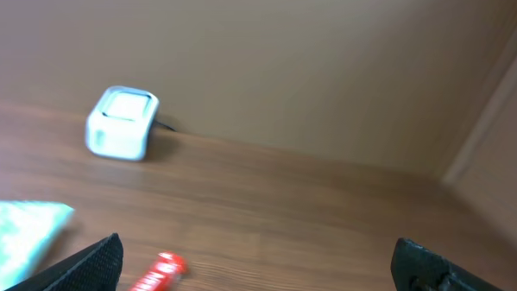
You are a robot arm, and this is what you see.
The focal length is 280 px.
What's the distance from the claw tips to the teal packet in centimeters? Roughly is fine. 30 cm
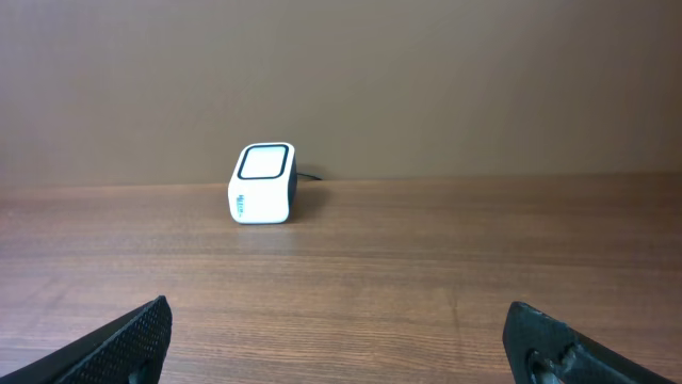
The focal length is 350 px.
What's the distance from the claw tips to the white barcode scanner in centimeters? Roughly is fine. 42 cm
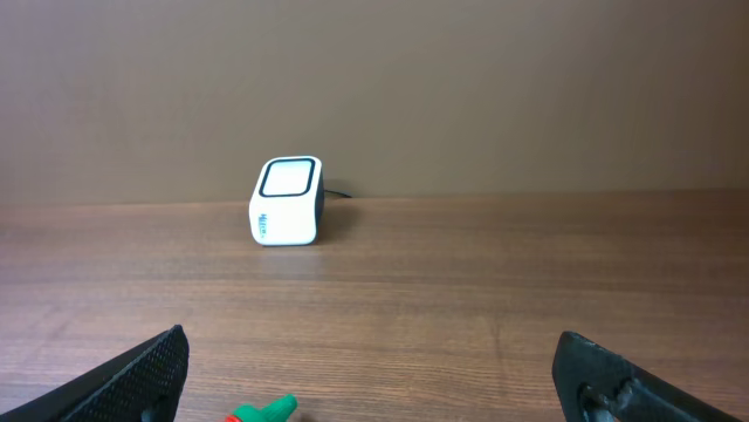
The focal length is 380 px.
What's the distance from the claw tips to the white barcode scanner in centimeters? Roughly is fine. 42 cm
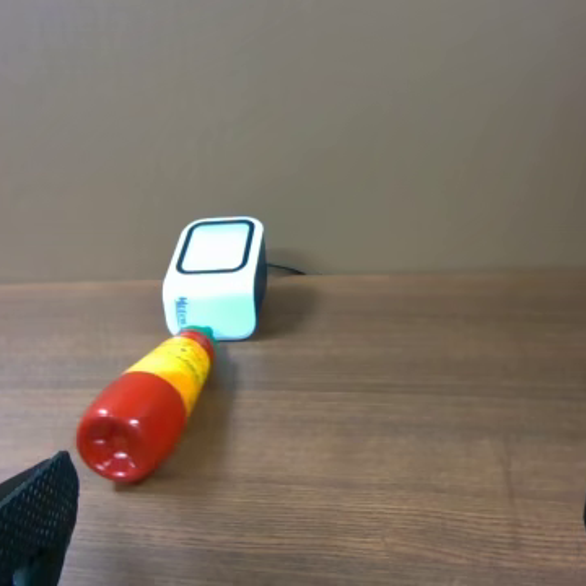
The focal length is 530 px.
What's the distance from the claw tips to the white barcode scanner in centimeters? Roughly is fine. 42 cm
